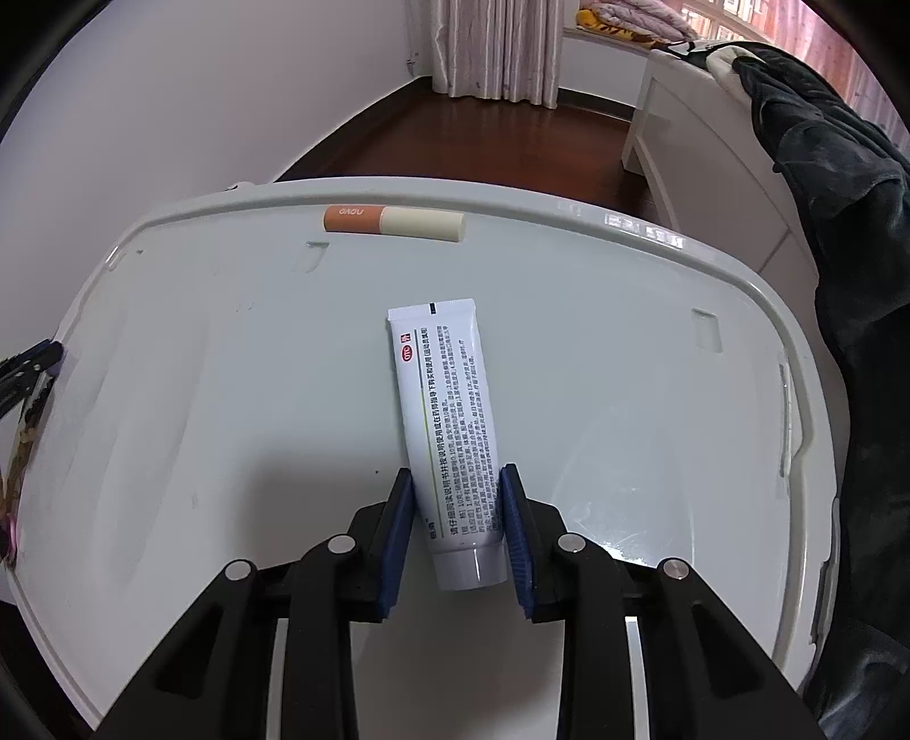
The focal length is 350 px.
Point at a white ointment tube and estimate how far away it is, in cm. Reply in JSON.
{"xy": [448, 432], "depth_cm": 12.1}
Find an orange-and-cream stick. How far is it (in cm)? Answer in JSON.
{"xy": [393, 222], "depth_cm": 17.4}
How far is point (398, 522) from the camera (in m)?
0.09
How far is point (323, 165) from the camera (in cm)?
86.5
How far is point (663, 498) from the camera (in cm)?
11.9
